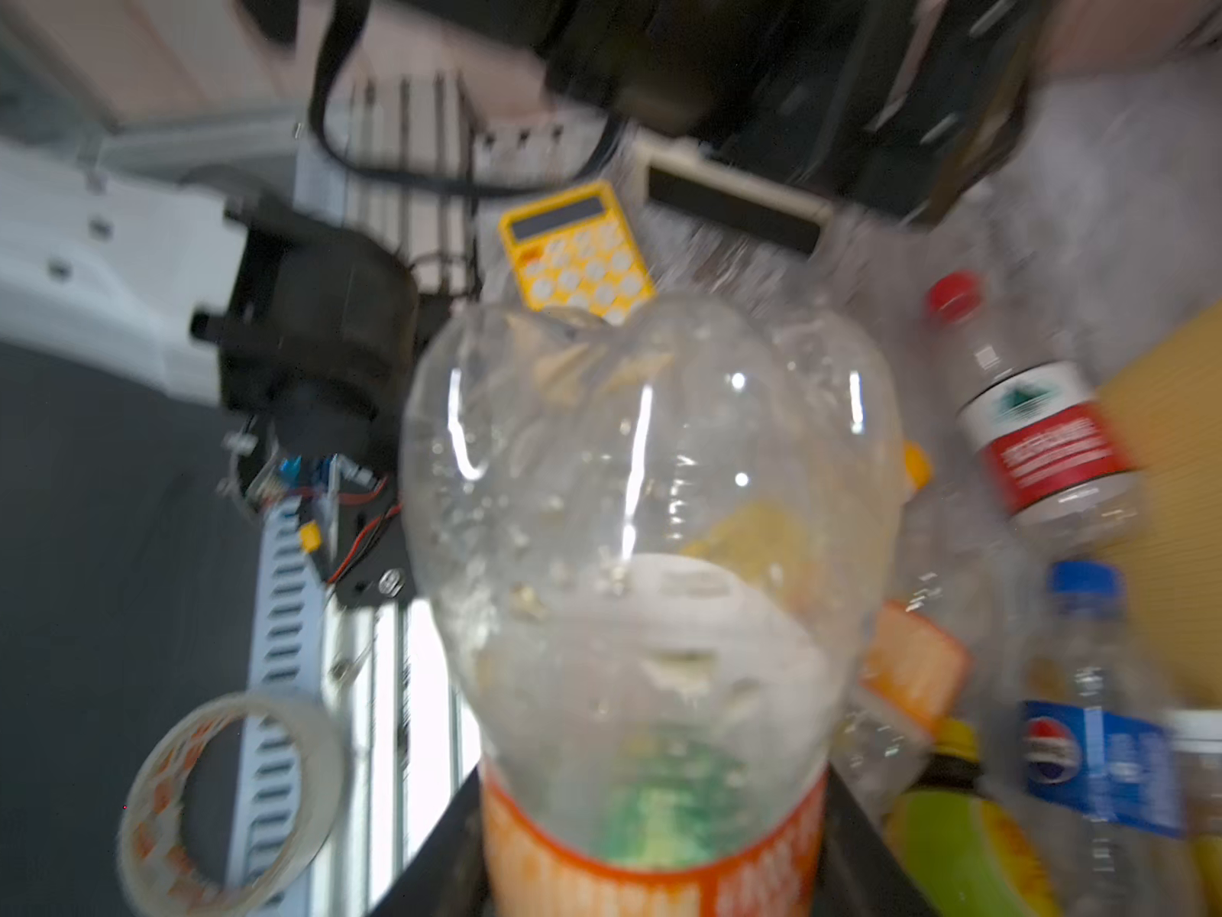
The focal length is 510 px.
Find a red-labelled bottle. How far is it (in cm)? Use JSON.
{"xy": [1029, 415], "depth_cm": 28.3}
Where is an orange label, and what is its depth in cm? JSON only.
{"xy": [917, 660], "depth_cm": 24.2}
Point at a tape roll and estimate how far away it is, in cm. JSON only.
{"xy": [163, 883], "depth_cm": 24.3}
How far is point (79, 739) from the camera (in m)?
0.28
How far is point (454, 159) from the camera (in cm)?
43.3
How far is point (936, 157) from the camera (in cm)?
12.6
